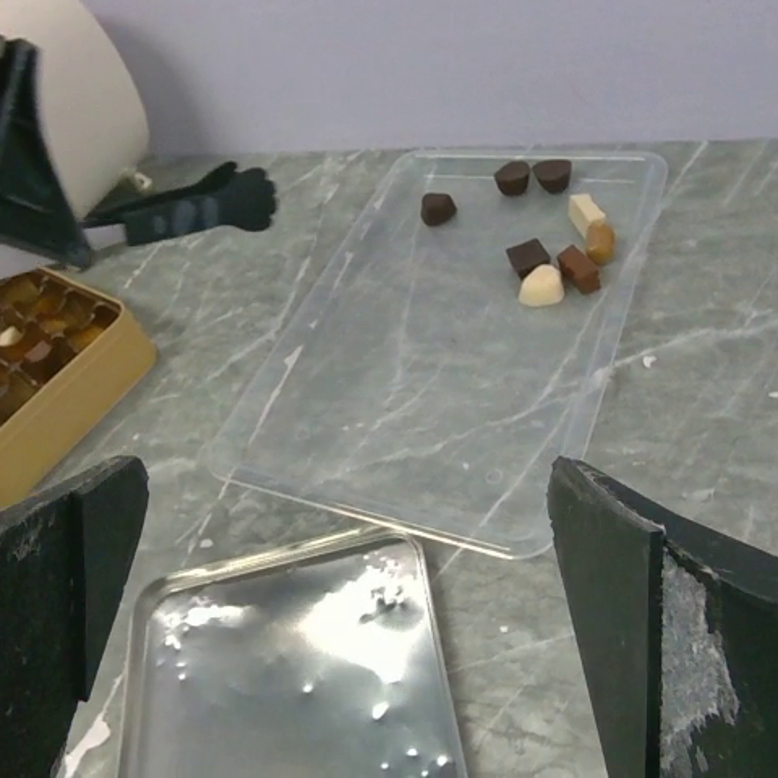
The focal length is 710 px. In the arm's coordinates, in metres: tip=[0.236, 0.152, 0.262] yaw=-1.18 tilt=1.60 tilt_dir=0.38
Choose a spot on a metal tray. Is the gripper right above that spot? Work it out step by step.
Metal tray: pixel (286, 673)
Spot straight below the gripper: (509, 772)
Error right in the image ≈ -0.117 m
Error up in the image ≈ 0.057 m
Image right, in the arm's axes = (cos(yaw), sin(yaw)) = (cos(-1.18), sin(-1.18)) = (0.381, -0.925)
Image up, in the arm's axes = (-sin(yaw), cos(yaw)) = (0.925, 0.381)
Move = error right * image right + error up * image up = -0.117 * (0.381, -0.925) + 0.057 * (0.925, 0.381) = (0.008, 0.130) m
Target = tip + move = (0.236, 0.152) + (0.008, 0.130) = (0.244, 0.282) m
Distance to move = sqrt(0.008^2 + 0.130^2) = 0.130 m
Lined up (within 0.02 m)? 0.130 >= 0.02, so no
